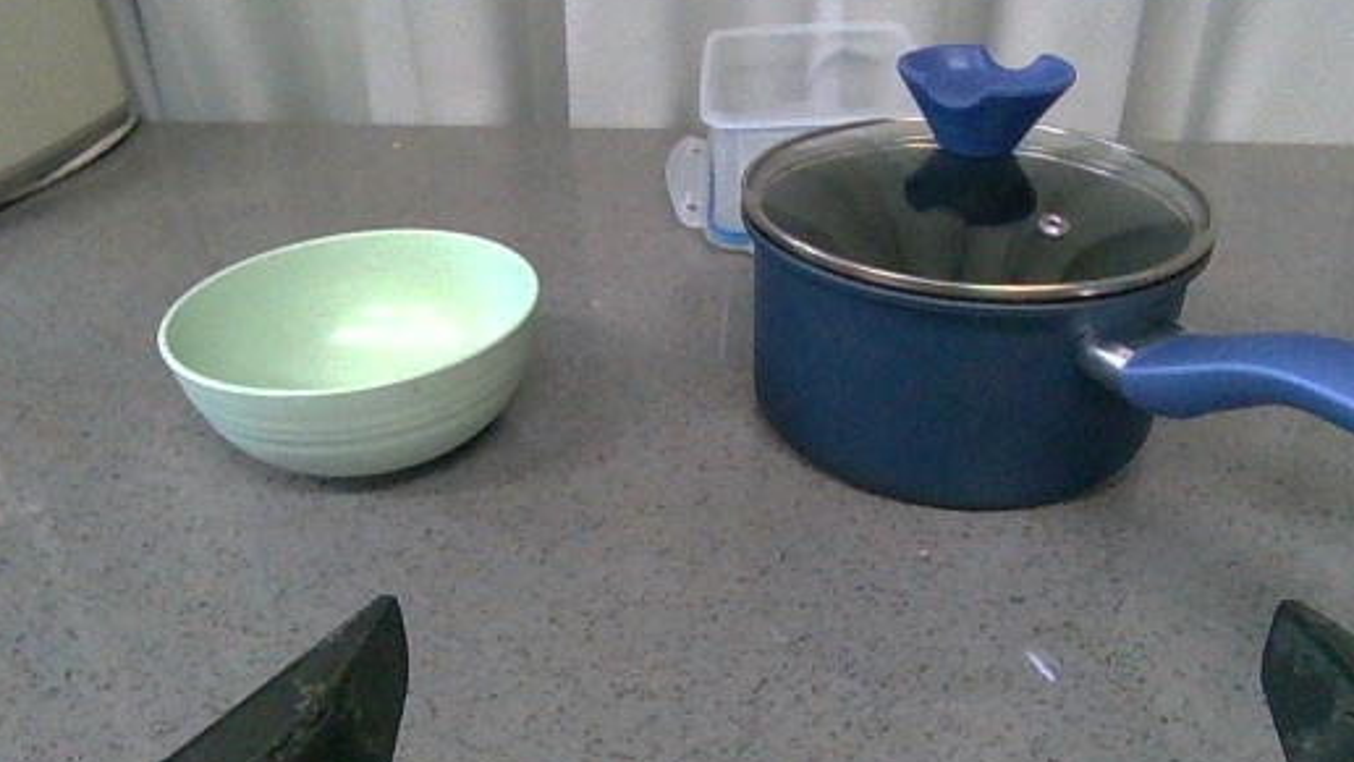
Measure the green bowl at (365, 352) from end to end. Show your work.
Real size ≈ 12.6 cm
Edges: (163, 353), (530, 353)
Size in the image = 530 - 163 = 367 px
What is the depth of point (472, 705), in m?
0.293
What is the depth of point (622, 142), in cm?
72.7
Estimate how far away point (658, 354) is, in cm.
46.8
